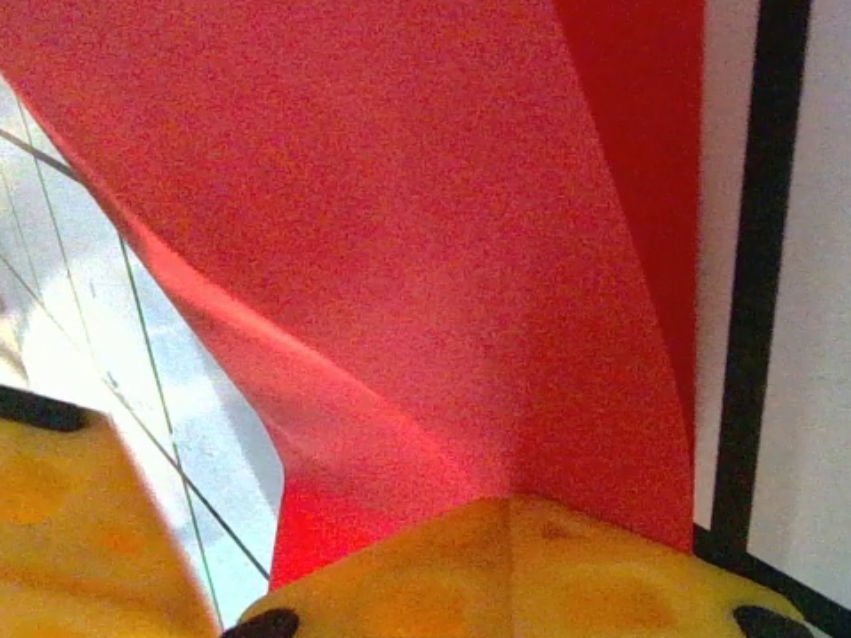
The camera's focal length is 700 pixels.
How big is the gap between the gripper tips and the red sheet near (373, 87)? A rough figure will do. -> 2 in
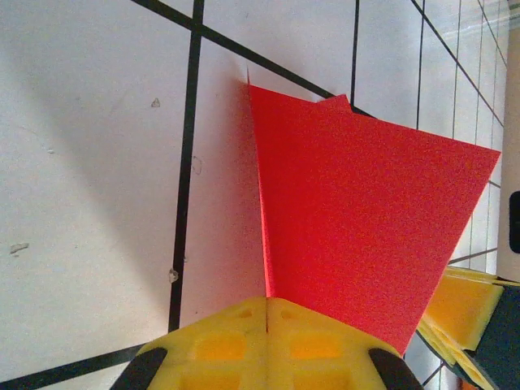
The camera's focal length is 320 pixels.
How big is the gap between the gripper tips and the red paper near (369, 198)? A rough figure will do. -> 2 in
